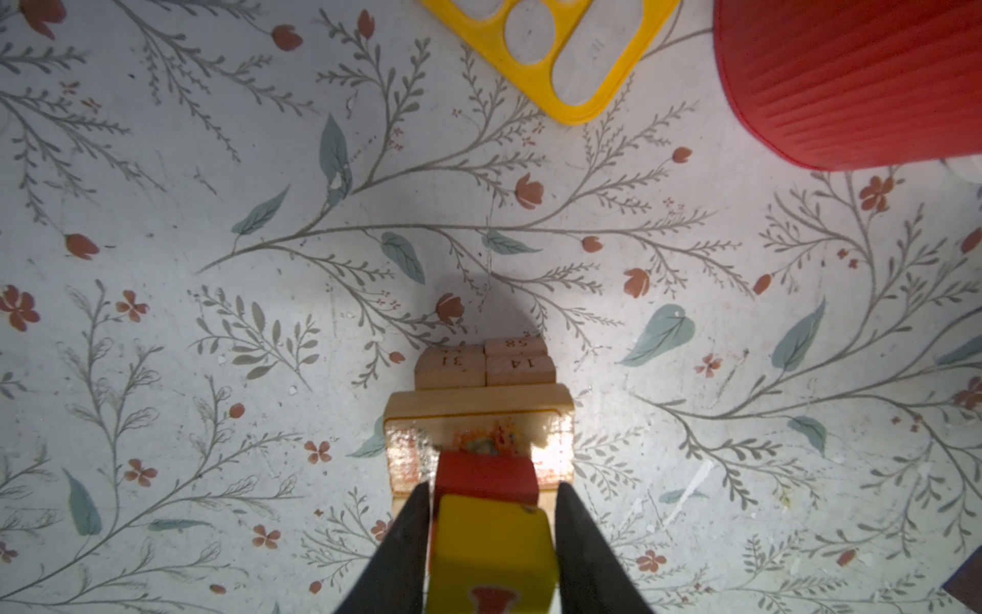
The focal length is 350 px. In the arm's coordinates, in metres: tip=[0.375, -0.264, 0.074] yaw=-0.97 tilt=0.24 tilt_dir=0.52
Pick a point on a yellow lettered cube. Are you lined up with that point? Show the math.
Yellow lettered cube: pixel (491, 548)
Spot straight below the gripper: (488, 506)
Gap right in the picture ≈ 0.000 m
Gap up in the picture ≈ 0.000 m
Picture right, in the arm's axes = (cos(yaw), sin(yaw)) = (cos(-0.97), sin(-0.97)) = (0.565, -0.825)
Picture up, in the arm's axes = (-sin(yaw), cos(yaw)) = (0.825, 0.565)
Move = gap right × picture right + gap up × picture up = 0.000 × (0.565, -0.825) + 0.000 × (0.825, 0.565) = (0.000, 0.000) m
Goal = tip + move = (0.375, -0.264) + (0.000, 0.000) = (0.375, -0.264) m
Distance to move = √(0.000² + 0.000²) = 0.000 m
Lined up (within 0.02 m)? 0.000 < 0.02, so yes
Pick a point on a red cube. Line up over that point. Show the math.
Red cube: pixel (482, 479)
Spot straight below the gripper: (488, 506)
Gap right in the picture ≈ -0.002 m
Gap up in the picture ≈ 0.003 m
Picture right, in the arm's axes = (cos(yaw), sin(yaw)) = (cos(-0.97), sin(-0.97)) = (0.565, -0.825)
Picture up, in the arm's axes = (-sin(yaw), cos(yaw)) = (0.825, 0.565)
Move = gap right × picture right + gap up × picture up = -0.002 × (0.565, -0.825) + 0.003 × (0.825, 0.565) = (0.001, 0.003) m
Goal = tip + move = (0.375, -0.264) + (0.001, 0.003) = (0.376, -0.261) m
Distance to move = √(0.001² + 0.003²) = 0.003 m
Lined up to begin with (within 0.02 m)? 0.003 < 0.02, so yes
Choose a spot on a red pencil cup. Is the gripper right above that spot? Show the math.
Red pencil cup: pixel (850, 80)
Spot straight below the gripper: (488, 506)
Gap right in the picture ≈ 0.093 m
Gap up in the picture ≈ 0.104 m
Picture right, in the arm's axes = (cos(yaw), sin(yaw)) = (cos(-0.97), sin(-0.97)) = (0.565, -0.825)
Picture up, in the arm's axes = (-sin(yaw), cos(yaw)) = (0.825, 0.565)
Move = gap right × picture right + gap up × picture up = 0.093 × (0.565, -0.825) + 0.104 × (0.825, 0.565) = (0.138, -0.018) m
Goal = tip + move = (0.375, -0.264) + (0.138, -0.018) = (0.513, -0.282) m
Distance to move = √(0.138² + (-0.018)²) = 0.139 m
Lined up (within 0.02 m)? 0.139 ≥ 0.02, so no
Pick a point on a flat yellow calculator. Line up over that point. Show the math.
Flat yellow calculator: pixel (553, 52)
Spot straight below the gripper: (488, 506)
Gap right in the picture ≈ 0.021 m
Gap up in the picture ≈ 0.121 m
Picture right, in the arm's axes = (cos(yaw), sin(yaw)) = (cos(-0.97), sin(-0.97)) = (0.565, -0.825)
Picture up, in the arm's axes = (-sin(yaw), cos(yaw)) = (0.825, 0.565)
Move = gap right × picture right + gap up × picture up = 0.021 × (0.565, -0.825) + 0.121 × (0.825, 0.565) = (0.112, 0.051) m
Goal = tip + move = (0.375, -0.264) + (0.112, 0.051) = (0.487, -0.213) m
Distance to move = √(0.112² + 0.051²) = 0.123 m
Lined up to begin with (within 0.02 m)? 0.123 ≥ 0.02, so no
